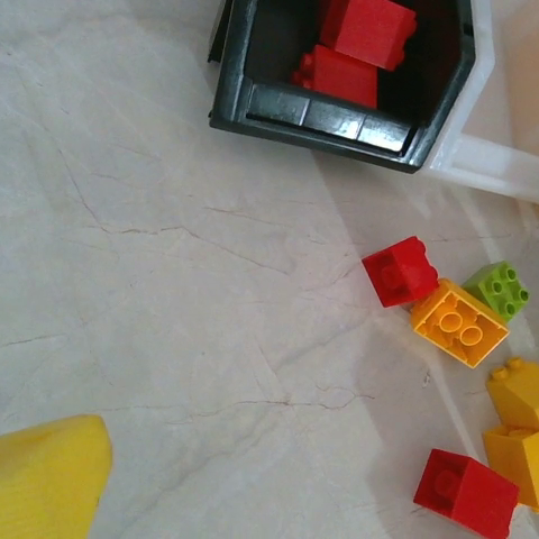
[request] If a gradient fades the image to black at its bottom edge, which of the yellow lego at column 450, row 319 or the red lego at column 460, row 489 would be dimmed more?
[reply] the red lego
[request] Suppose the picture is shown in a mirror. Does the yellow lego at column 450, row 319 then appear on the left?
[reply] yes
